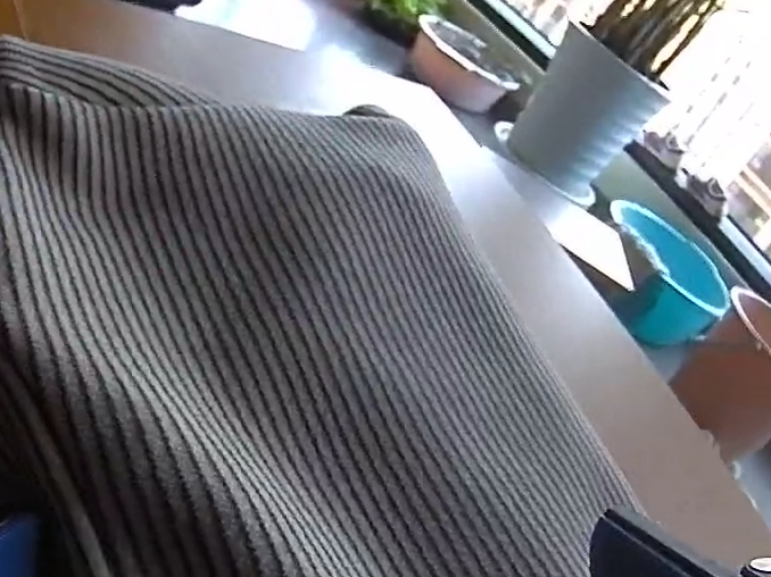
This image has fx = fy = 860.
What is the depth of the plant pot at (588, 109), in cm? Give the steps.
True size ≈ 25.9 cm
Opposite edges: (537, 85), (621, 148)
Size in the image = sqrt((621 - 537)^2 + (148 - 85)^2) = 105 px
Distance = focal length * true size / size in the image = 860 * 25.9 / 105 = 212.1 cm
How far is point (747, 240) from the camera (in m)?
2.038
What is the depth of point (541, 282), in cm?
39.6
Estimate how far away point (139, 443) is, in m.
0.150
